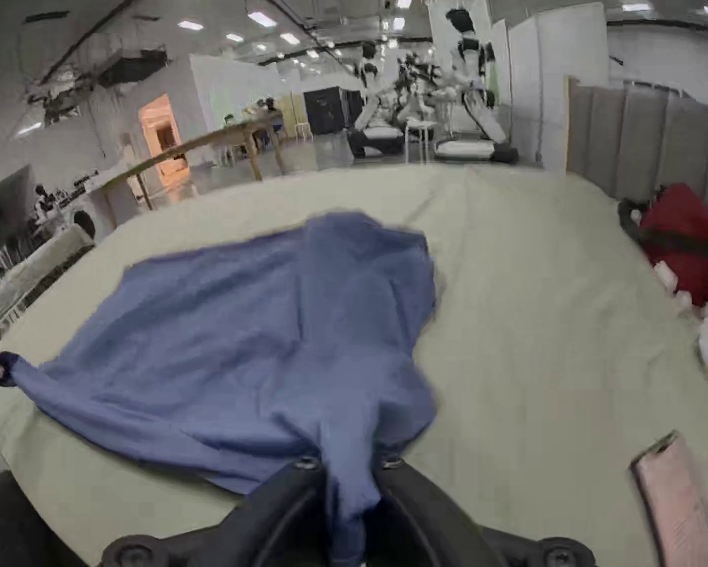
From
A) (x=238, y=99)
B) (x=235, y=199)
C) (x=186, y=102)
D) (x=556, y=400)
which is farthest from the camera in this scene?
(x=238, y=99)

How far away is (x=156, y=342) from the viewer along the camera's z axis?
32.2cm

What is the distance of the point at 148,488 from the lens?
17.1 centimetres

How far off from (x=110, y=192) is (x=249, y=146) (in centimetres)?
163.5

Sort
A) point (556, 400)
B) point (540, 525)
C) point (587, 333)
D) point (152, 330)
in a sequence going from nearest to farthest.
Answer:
1. point (540, 525)
2. point (556, 400)
3. point (587, 333)
4. point (152, 330)

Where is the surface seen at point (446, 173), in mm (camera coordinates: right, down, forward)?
(286, -351, 837)

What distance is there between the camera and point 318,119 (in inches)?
284.06

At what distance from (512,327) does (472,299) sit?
0.198 feet

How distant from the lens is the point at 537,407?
0.655 ft

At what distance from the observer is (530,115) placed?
256.2 centimetres

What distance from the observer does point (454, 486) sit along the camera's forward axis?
0.16 meters

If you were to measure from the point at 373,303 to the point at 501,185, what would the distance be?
615 millimetres

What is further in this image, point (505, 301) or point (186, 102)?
point (186, 102)

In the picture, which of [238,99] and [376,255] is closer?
[376,255]

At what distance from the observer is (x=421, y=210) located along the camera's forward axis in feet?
1.85

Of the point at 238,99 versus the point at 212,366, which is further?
the point at 238,99

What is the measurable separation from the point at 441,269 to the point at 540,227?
0.27 meters

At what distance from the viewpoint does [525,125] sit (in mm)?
2741

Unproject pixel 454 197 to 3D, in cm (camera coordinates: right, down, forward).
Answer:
(23.0, -20.1, 62.0)

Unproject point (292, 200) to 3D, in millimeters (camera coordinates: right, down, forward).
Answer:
(-163, -226, 751)

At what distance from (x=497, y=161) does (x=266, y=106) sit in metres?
5.96

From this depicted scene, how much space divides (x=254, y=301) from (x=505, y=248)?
1.252 feet

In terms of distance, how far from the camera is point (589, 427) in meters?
0.17
